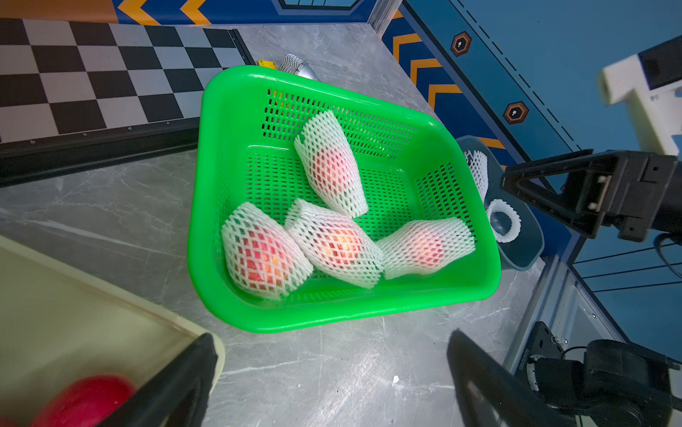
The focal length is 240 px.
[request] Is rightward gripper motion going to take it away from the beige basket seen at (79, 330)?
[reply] yes
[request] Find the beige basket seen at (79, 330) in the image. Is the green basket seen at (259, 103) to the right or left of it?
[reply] right
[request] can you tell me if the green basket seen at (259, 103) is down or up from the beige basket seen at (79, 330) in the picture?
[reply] up
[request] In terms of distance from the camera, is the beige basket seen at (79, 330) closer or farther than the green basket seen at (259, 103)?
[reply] closer
